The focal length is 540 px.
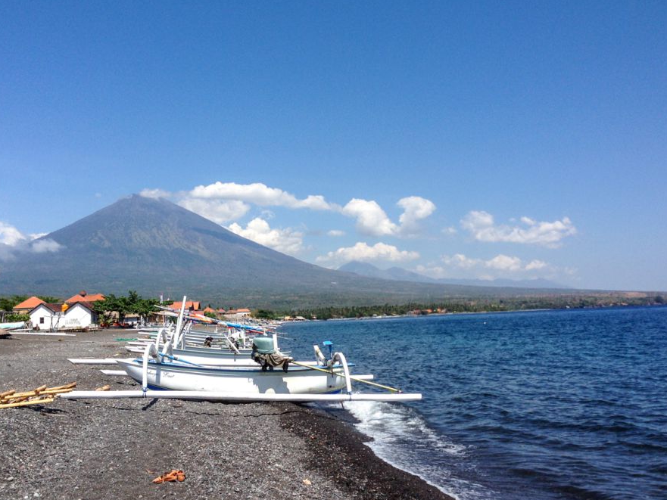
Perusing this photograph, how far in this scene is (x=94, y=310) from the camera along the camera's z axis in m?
58.7

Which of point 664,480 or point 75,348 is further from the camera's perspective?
point 75,348

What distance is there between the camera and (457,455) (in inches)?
433

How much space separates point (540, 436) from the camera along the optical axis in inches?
492

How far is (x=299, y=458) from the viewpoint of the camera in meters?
9.20

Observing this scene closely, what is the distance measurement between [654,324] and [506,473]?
219 feet

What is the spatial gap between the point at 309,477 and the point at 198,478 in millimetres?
1659

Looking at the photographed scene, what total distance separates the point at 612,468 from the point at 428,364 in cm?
1778

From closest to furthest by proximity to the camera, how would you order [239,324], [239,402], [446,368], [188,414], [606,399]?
[188,414], [239,402], [606,399], [239,324], [446,368]

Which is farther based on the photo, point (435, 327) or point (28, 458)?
point (435, 327)

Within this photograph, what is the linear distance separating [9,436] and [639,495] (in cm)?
996

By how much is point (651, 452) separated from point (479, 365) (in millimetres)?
16051

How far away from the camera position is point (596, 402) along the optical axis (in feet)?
54.3

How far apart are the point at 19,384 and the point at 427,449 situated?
10651 millimetres

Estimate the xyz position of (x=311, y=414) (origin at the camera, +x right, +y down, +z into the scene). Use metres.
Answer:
(-0.56, 4.16, 13.57)

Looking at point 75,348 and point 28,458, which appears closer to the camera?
point 28,458

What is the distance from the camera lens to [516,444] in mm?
11830

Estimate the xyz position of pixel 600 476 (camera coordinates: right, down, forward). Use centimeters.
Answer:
(472, 400, 963)

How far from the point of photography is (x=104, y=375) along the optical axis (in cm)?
1663

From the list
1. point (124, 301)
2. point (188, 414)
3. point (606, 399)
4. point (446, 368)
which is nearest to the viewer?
point (188, 414)

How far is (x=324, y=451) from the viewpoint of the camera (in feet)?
32.4

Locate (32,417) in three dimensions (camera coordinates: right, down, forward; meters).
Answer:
(-5.39, 3.00, 9.54)

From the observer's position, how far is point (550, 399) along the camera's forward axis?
56.2 feet
